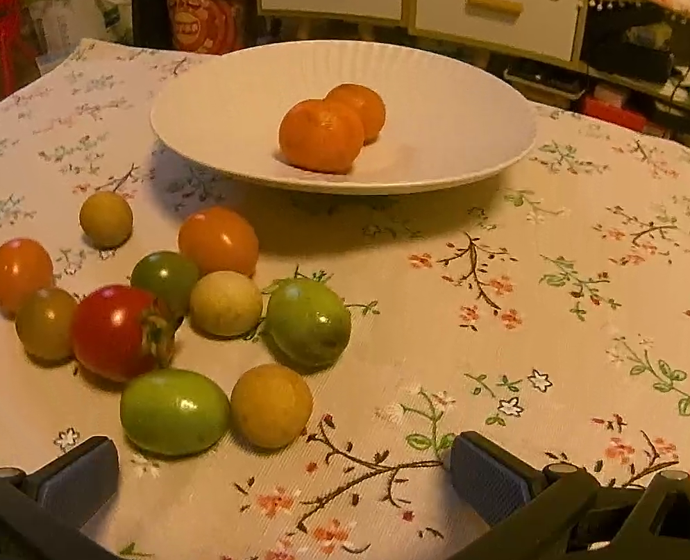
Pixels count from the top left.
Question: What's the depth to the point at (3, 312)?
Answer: 19.9 cm

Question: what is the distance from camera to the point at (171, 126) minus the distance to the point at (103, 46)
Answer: -23.3 cm

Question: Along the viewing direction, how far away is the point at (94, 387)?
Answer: 17.1 cm

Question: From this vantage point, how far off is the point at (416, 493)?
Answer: 14.3 cm

